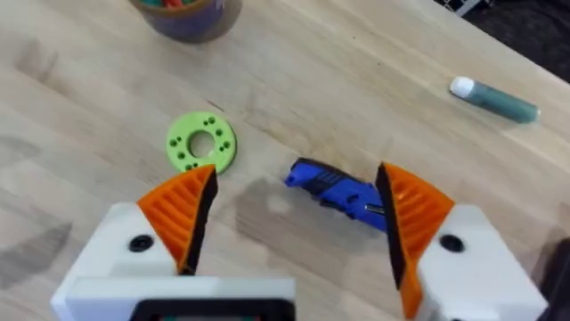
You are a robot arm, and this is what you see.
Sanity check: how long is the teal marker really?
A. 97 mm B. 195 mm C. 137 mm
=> C
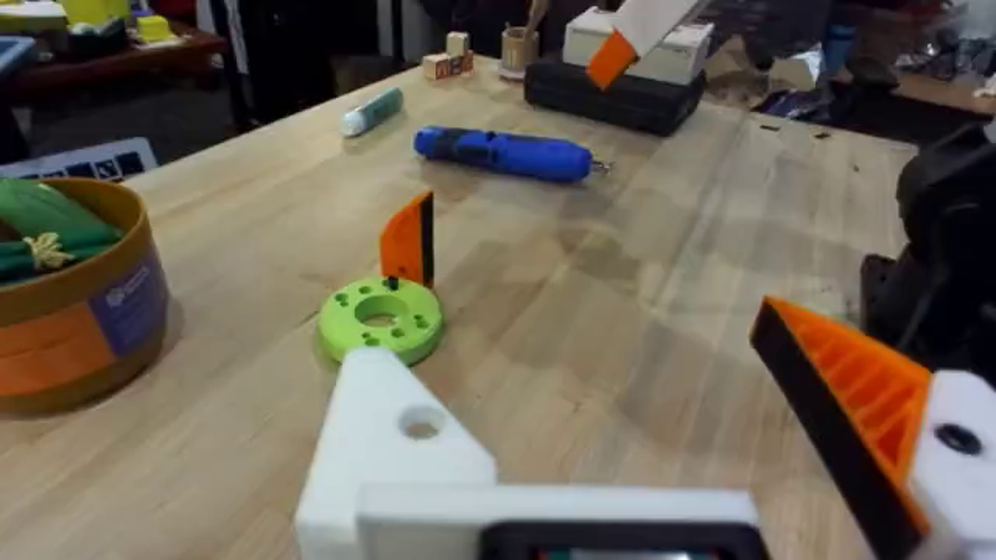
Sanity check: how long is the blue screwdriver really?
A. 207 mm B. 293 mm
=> A
